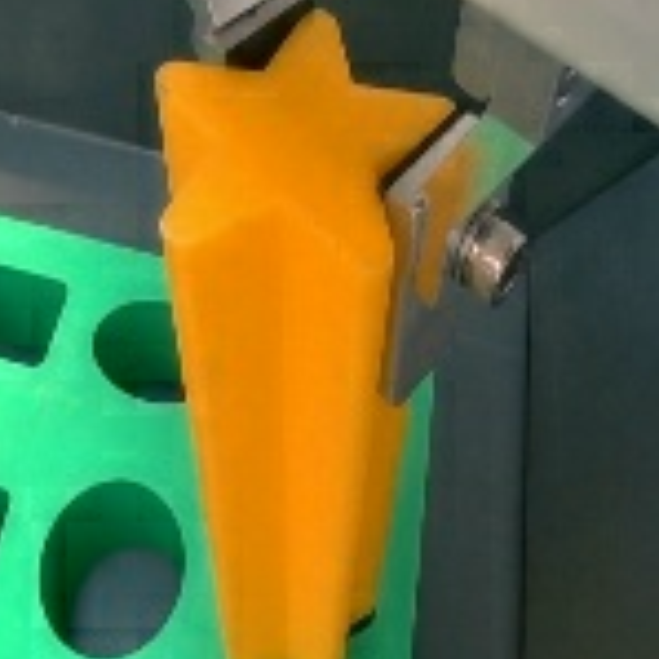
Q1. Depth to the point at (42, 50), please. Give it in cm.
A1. In this image, the depth of the point at (42, 50) is roughly 39 centimetres.

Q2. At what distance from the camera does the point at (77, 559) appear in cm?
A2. The distance between the lens and the point at (77, 559) is 28 centimetres.

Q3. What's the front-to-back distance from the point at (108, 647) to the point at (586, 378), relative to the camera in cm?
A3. The depth gap between the point at (108, 647) and the farther point at (586, 378) is 6 centimetres.

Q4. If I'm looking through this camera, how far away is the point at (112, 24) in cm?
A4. The scene depth at the point at (112, 24) is 38 centimetres.

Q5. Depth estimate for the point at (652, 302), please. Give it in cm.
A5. In this image, the depth of the point at (652, 302) is roughly 32 centimetres.

